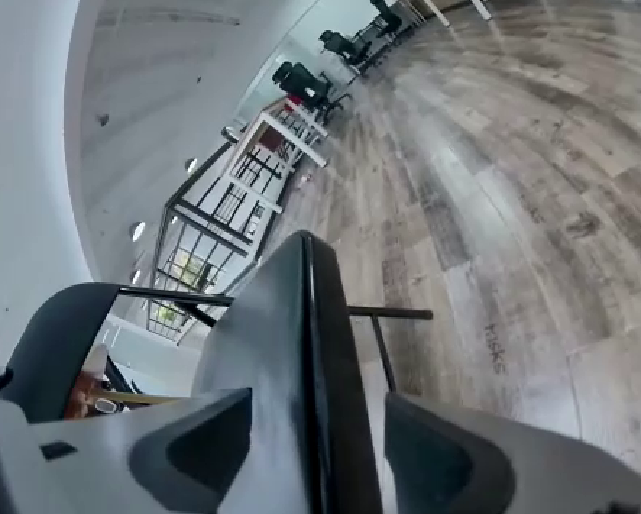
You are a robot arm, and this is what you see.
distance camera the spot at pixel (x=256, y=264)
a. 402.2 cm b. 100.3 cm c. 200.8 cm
c
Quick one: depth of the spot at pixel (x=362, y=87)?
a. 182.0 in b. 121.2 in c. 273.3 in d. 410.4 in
b
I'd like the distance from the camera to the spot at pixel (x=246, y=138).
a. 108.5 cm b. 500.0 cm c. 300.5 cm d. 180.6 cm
d
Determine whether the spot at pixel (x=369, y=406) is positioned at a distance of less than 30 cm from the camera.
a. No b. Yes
a
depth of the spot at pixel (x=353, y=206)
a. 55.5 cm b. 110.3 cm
b
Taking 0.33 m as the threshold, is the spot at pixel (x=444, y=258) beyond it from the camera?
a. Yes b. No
a
